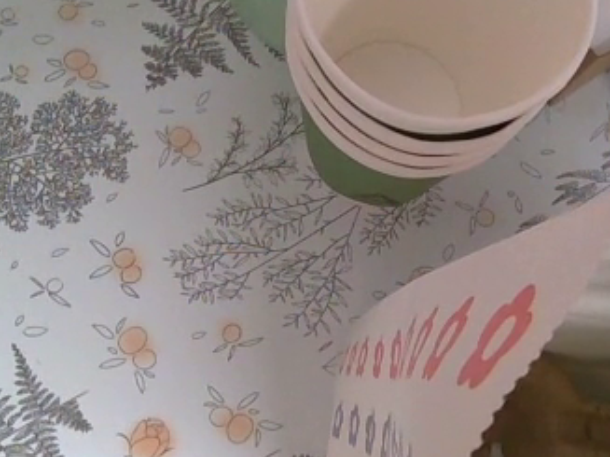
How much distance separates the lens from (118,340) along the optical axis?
333 mm

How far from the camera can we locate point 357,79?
0.301 meters

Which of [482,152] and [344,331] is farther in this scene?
[344,331]

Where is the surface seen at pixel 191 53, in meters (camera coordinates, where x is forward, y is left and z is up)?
(0.361, 0.053, 0.083)

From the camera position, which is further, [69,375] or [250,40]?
[250,40]

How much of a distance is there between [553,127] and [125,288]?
22.2cm

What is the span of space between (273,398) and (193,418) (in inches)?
1.41

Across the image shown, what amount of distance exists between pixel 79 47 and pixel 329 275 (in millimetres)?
158

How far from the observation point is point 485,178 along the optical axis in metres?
0.354

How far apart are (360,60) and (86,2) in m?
0.145

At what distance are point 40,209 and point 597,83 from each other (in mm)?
280

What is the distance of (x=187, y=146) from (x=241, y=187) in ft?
0.104

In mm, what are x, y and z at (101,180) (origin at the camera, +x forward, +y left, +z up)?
(347, 91, 22)

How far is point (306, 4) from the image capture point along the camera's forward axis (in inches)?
8.56

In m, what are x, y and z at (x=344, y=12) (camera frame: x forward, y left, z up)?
(0.271, -0.015, 0.079)

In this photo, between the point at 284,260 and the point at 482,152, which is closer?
the point at 482,152

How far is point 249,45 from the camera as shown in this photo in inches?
14.30

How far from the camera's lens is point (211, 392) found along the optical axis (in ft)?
1.081

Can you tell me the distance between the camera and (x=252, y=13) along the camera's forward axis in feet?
1.138

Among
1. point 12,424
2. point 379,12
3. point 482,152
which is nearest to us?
point 482,152

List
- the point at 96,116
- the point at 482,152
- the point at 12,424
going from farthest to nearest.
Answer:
the point at 96,116
the point at 12,424
the point at 482,152

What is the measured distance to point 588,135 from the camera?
1.185 feet

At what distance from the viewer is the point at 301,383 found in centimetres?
33.2
